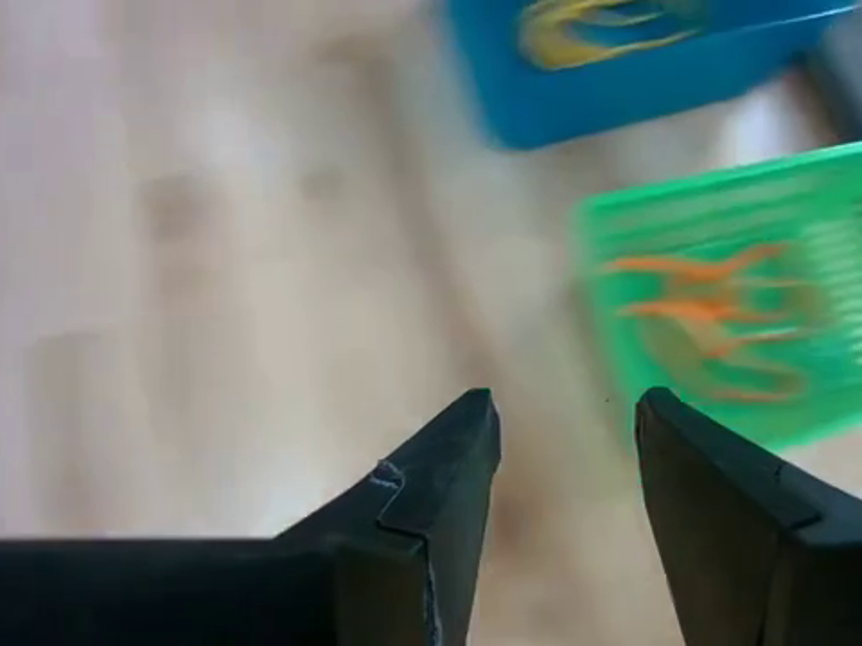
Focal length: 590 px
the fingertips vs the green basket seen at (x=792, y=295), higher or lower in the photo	Lower
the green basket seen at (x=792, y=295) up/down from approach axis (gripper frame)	Down 35 mm
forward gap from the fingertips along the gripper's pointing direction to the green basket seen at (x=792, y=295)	176 mm
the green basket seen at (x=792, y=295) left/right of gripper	Right
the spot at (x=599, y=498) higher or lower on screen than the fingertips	Lower
